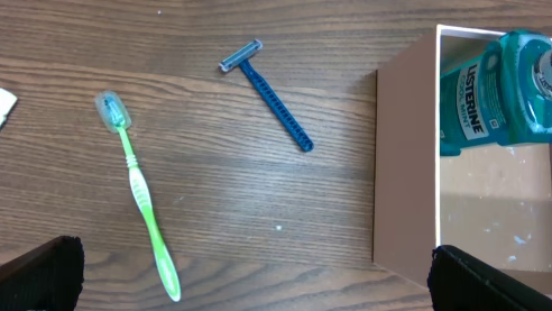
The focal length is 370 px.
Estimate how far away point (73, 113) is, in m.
0.325
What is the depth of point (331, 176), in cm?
33.8
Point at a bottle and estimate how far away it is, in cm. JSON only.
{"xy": [508, 92], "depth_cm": 22.6}
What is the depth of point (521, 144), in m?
0.233
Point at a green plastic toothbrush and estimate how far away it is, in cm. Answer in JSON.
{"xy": [110, 106], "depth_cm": 30.7}
